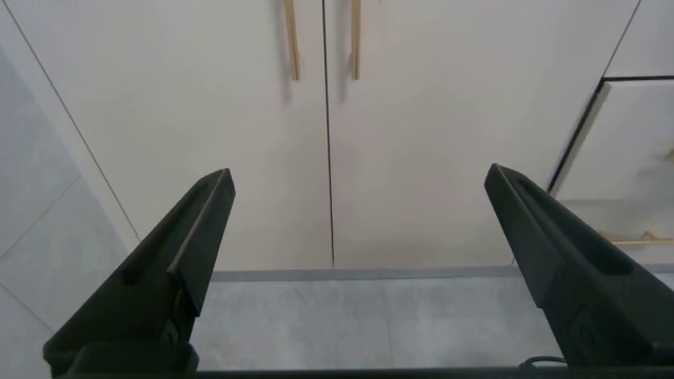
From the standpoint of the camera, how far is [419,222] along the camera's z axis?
671 mm

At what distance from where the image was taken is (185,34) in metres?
0.44

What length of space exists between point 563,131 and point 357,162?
12.86 inches

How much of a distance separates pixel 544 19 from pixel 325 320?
26.75 inches

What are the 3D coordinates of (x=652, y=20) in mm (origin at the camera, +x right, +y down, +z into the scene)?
(400, -219, 434)

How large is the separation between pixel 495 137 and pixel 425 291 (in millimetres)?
436

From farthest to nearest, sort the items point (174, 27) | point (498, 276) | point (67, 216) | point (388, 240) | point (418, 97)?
point (498, 276) → point (388, 240) → point (67, 216) → point (418, 97) → point (174, 27)

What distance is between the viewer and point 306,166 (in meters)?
0.58

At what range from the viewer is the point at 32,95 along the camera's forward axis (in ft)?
1.64

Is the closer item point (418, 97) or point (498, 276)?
point (418, 97)

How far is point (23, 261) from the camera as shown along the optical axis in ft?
1.60

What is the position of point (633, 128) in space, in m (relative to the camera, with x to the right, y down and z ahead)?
(0.467, -0.103, 0.537)

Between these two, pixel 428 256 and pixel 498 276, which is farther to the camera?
pixel 498 276

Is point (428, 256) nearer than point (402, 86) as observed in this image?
No

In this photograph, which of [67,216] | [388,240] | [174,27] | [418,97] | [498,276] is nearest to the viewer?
[174,27]

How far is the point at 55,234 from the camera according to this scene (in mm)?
541

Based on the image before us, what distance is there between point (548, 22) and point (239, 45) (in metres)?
0.39

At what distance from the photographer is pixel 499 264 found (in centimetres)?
75.8

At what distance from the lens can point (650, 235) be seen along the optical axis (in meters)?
0.70

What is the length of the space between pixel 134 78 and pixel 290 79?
21.7cm

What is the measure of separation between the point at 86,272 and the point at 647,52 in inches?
36.37

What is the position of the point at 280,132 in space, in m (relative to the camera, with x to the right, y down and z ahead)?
(-0.084, -0.096, 0.538)

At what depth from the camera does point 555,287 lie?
89mm
